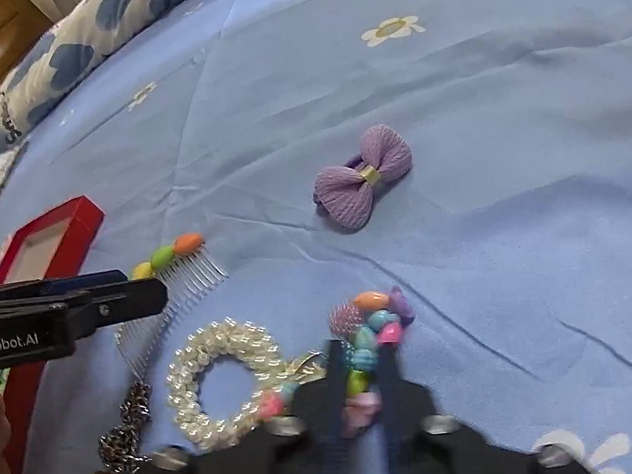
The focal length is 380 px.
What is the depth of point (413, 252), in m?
0.151
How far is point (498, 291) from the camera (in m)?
0.128
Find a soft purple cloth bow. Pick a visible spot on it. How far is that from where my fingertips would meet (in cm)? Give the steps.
Where the fingertips would meet: at (359, 359), depth ≈ 12.9 cm
Soft purple cloth bow: at (343, 189), depth ≈ 16.5 cm
Forward = object depth − fingertip depth = 16.5 − 12.9 = 3.6 cm
Right of the fingertips ≈ -0.7 cm
Down from the fingertips ≈ -6.5 cm
Total distance = √(forward² + right² + down²) = √(3.6² + (-0.7)² + (-6.5)²) = 7.5 cm
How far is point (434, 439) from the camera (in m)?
0.074
